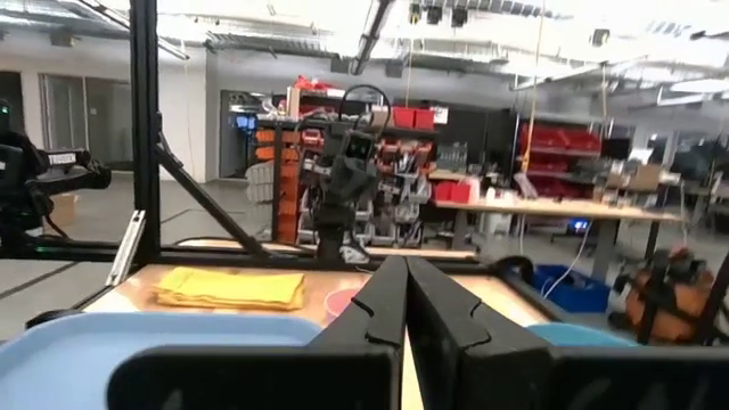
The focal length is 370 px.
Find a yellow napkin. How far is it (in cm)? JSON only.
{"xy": [196, 288], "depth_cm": 60.1}
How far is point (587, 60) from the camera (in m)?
4.633
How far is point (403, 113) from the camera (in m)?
2.344
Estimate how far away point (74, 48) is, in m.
4.688
